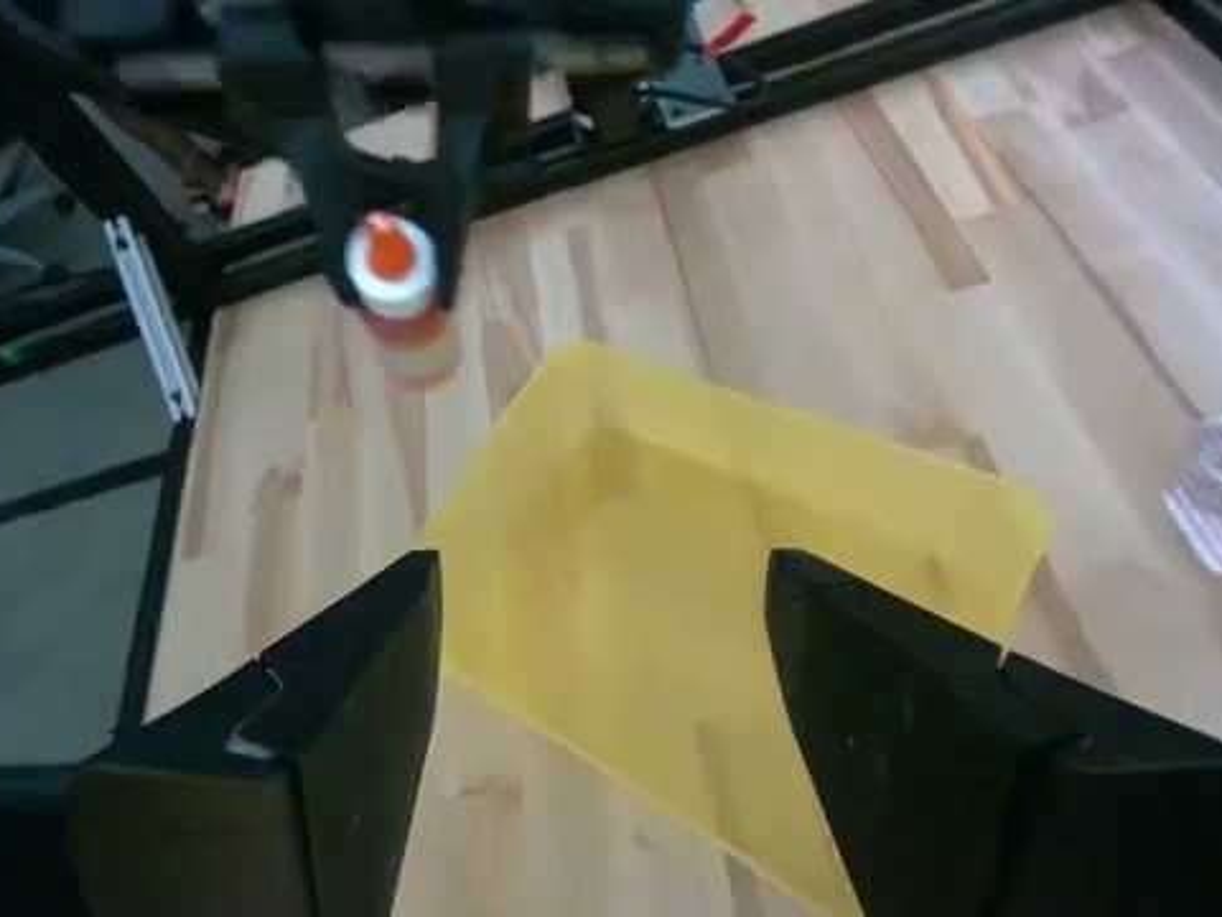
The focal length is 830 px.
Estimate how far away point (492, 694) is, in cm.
42.9
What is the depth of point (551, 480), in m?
0.48
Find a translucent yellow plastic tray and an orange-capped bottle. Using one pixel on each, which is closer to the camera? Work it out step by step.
Translucent yellow plastic tray: at (645, 480), depth ≈ 47.1 cm
Orange-capped bottle: at (390, 245), depth ≈ 25.2 cm
Compare the depths: 25.2 < 47.1
Answer: orange-capped bottle
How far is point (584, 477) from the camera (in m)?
0.48
